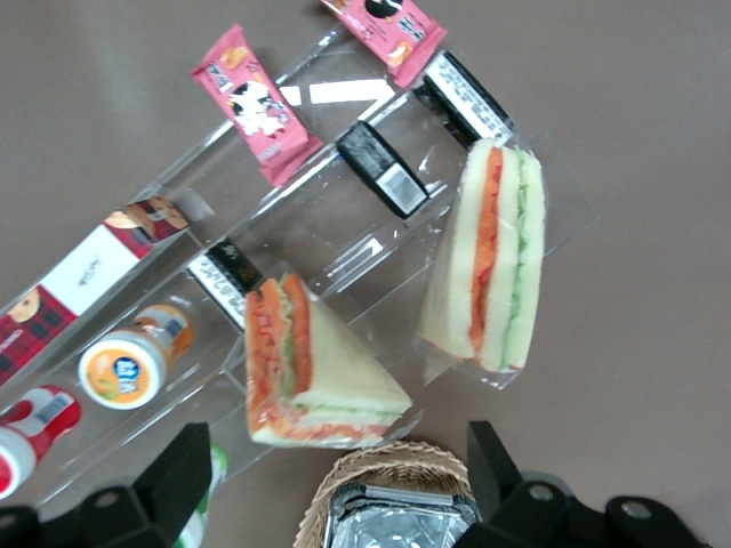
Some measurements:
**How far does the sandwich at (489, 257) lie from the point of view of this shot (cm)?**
24.8 centimeters

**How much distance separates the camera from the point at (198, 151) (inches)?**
17.1 inches

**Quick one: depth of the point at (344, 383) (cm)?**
25.1 centimeters

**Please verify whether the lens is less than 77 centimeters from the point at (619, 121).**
yep

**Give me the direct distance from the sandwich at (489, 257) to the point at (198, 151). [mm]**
323 millimeters

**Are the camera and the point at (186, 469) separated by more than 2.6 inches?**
yep

